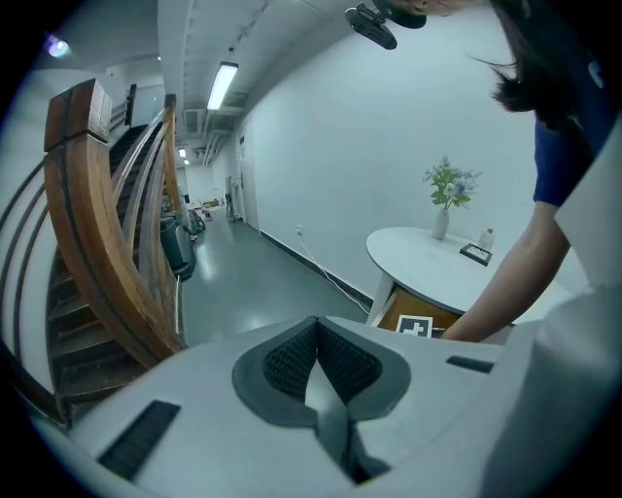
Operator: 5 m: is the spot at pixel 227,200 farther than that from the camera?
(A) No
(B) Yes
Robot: A
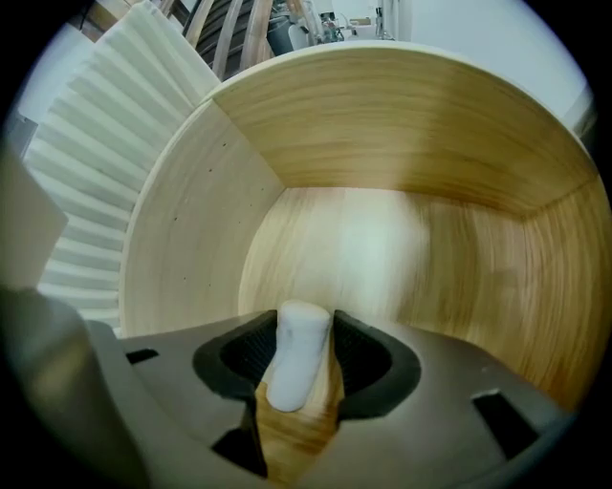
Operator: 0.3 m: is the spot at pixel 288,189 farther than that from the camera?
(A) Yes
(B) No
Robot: B
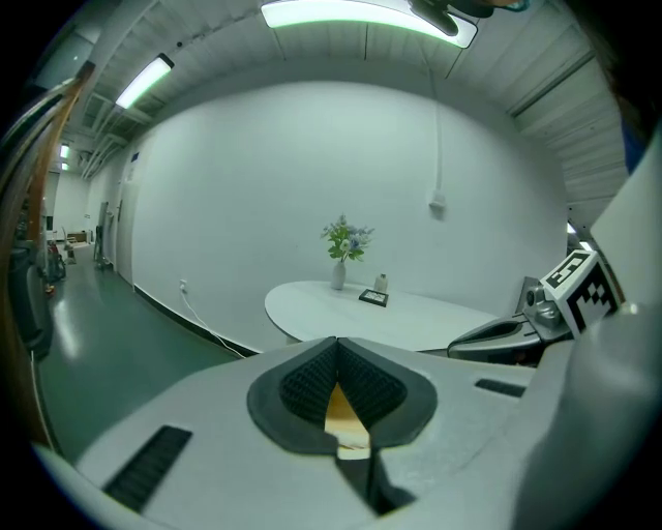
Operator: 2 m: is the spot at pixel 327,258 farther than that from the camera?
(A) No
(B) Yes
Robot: A
